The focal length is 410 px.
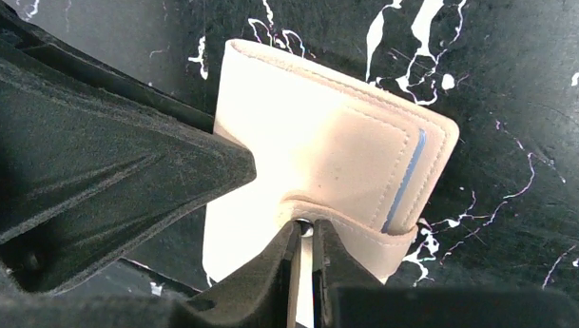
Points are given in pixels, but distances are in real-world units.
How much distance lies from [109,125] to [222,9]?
5.9cm

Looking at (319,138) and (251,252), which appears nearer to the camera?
(319,138)

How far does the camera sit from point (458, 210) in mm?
141

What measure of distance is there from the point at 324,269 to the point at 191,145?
64 millimetres

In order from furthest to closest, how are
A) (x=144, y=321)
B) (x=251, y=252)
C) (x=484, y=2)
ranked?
1. (x=251, y=252)
2. (x=484, y=2)
3. (x=144, y=321)

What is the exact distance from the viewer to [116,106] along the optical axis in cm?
11.7

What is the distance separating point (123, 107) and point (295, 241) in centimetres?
6.3

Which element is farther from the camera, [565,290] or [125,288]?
[125,288]

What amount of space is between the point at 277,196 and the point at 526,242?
90 mm

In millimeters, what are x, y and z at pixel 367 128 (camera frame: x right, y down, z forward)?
(25, -11, 128)

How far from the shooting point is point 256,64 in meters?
0.138

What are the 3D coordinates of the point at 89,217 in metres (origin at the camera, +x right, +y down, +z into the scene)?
(-0.060, 0.016, 0.130)

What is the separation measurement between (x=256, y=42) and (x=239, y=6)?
1.3 centimetres

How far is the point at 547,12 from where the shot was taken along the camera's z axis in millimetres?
106

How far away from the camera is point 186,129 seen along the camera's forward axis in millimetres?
133

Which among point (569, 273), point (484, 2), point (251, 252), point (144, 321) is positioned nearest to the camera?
point (144, 321)

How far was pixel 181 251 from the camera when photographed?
0.222 m

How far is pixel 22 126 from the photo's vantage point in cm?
11.1

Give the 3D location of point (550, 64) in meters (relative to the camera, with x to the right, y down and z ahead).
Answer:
(0.073, -0.028, 0.110)

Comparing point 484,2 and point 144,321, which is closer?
point 144,321

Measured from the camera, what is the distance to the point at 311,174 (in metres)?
0.142

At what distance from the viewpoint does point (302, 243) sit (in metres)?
0.155

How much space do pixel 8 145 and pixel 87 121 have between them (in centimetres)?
1.9
